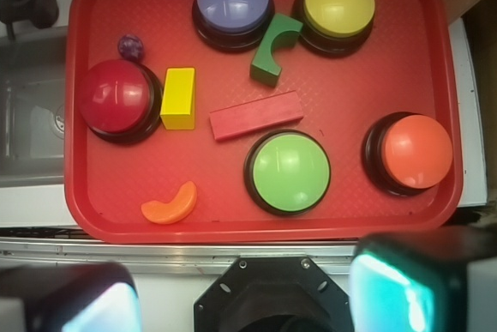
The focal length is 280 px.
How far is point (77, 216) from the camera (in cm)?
28.3
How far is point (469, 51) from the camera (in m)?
0.315
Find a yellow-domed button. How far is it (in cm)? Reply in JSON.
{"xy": [338, 9], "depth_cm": 27.2}
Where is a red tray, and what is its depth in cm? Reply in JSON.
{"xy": [416, 54], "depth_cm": 30.9}
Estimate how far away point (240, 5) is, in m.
0.272
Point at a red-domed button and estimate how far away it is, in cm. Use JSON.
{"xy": [116, 99], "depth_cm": 26.7}
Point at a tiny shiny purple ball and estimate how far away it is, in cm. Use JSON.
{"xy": [130, 47], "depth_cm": 28.2}
